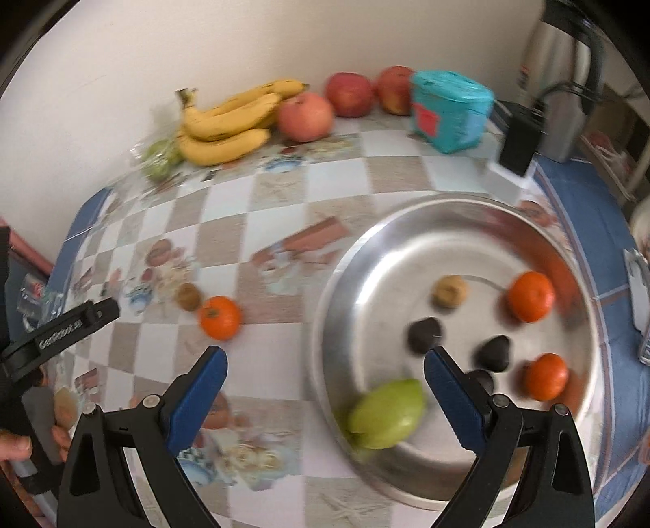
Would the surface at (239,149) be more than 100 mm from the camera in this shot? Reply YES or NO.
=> YES
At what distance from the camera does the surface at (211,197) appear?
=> Roughly 28.2 cm
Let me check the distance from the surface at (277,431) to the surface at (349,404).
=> Roughly 6.2 cm
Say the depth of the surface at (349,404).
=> Roughly 14.8 cm
